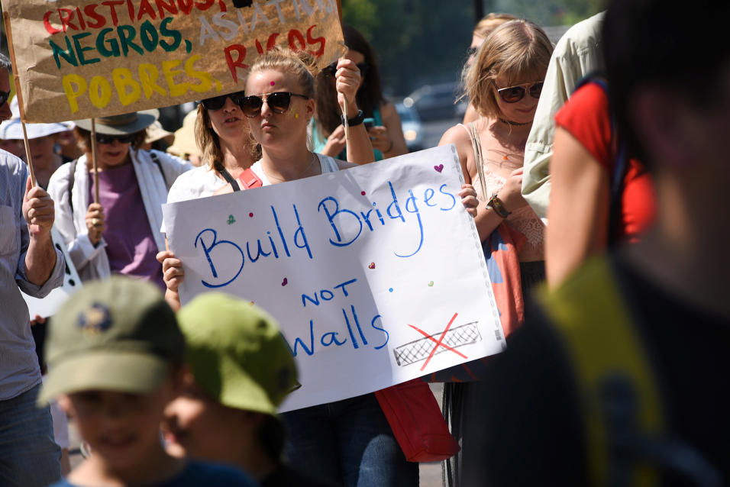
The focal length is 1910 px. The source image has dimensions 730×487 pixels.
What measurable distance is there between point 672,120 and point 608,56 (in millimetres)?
241

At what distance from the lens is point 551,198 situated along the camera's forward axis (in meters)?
4.04

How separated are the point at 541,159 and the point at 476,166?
2217 millimetres

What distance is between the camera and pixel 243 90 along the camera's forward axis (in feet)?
25.8

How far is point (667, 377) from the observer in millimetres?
2211

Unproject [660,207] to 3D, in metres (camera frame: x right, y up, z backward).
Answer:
(0.37, 0.05, -2.40)

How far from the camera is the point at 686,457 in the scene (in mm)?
2166

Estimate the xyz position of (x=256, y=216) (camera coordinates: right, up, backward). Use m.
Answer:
(-0.38, 0.10, -6.73)

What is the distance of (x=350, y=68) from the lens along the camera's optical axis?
7.50 metres

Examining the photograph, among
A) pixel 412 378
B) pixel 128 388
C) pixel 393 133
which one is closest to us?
pixel 128 388

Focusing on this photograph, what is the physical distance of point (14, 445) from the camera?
6.90m

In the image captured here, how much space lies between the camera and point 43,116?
24.0 feet

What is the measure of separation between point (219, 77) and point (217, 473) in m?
4.18

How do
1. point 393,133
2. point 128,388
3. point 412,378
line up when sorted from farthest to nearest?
point 393,133, point 412,378, point 128,388

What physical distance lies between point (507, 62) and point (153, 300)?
12.6ft

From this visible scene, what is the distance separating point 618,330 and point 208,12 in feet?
18.3

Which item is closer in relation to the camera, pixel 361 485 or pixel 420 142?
pixel 361 485

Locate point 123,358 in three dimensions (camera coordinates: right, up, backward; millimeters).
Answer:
(-458, -218, -3617)

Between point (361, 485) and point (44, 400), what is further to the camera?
point (361, 485)

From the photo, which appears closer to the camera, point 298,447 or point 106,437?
point 106,437

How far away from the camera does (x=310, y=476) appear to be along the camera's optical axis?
4.37m

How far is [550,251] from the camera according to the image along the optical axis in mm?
3969

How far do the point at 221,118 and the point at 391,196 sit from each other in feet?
5.35
